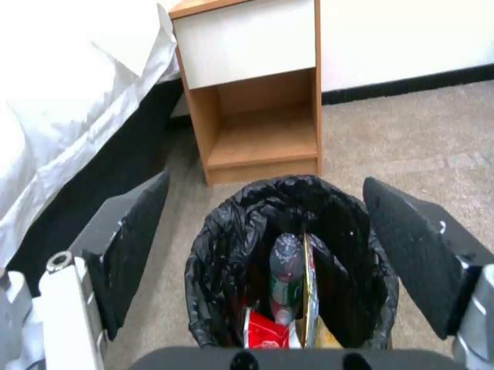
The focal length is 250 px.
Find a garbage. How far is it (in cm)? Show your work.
Pixel: (285, 302)
Edges: (270, 279), (304, 279)
Apparent span = 304 - 270 = 34 px
True span ~ 5.5 cm
Distance from the camera = focal length * true span / apparent span = 250 * 5.5 / 34 = 40.4 cm
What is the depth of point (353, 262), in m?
0.370
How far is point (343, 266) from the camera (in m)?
0.390
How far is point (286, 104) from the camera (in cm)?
103.7
